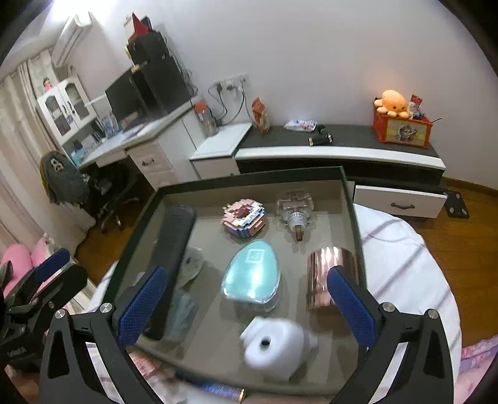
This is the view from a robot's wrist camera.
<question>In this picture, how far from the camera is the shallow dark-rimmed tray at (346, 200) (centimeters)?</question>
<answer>The depth is 19.4 centimeters.</answer>
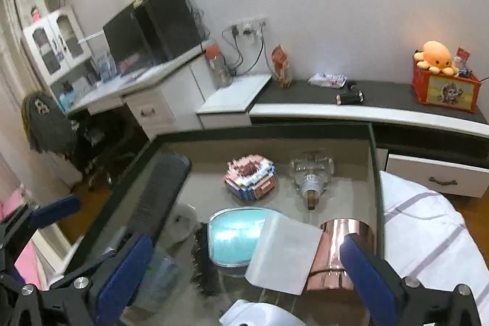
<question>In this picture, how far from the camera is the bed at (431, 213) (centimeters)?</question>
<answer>The depth is 16.1 centimeters.</answer>
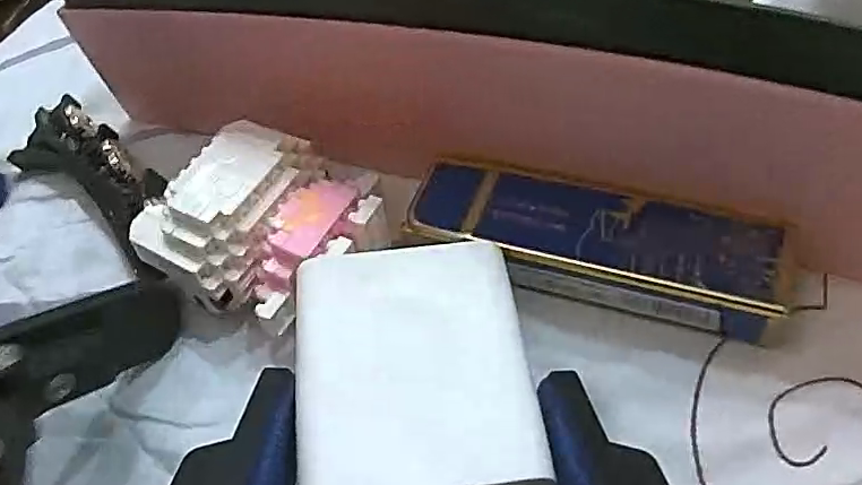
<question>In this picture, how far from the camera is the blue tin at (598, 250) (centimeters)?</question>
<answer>The depth is 13.0 centimeters.</answer>
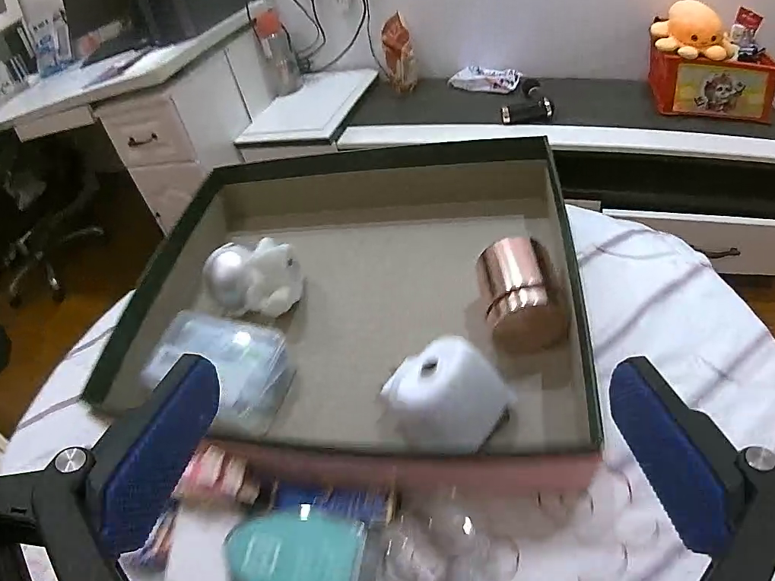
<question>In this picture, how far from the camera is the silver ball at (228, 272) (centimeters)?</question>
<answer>The depth is 29.7 centimeters.</answer>
